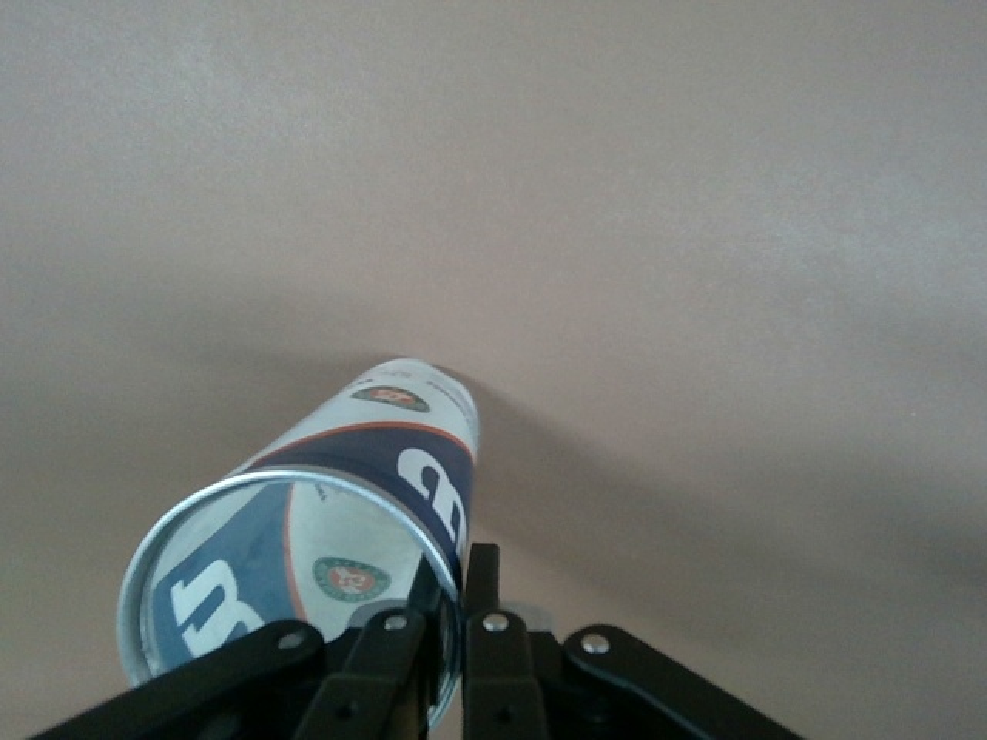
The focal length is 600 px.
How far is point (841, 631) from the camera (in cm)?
34.5
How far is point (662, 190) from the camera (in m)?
0.31
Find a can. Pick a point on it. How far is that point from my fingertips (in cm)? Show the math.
Where the fingertips would meet: pixel (460, 602), depth ≈ 16.4 cm
Can: pixel (316, 532), depth ≈ 19.0 cm
Ahead = object depth - fingertip depth = 19.0 - 16.4 = 2.6 cm
Right of the fingertips ≈ -4.7 cm
Down from the fingertips ≈ -1.3 cm
Distance = √(ahead² + right² + down²) = √(2.6² + (-4.7)² + (-1.3)²) = 5.5 cm
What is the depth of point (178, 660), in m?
0.14
